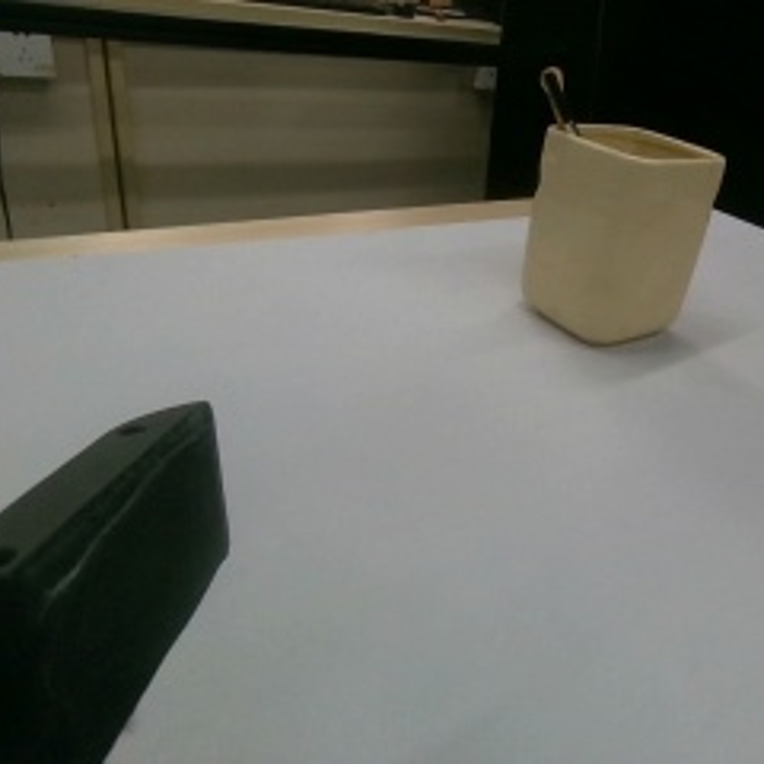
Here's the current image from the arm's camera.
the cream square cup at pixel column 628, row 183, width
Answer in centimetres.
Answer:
It measures about 10 centimetres.
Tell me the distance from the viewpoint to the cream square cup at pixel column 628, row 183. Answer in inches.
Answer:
Close to 14 inches.
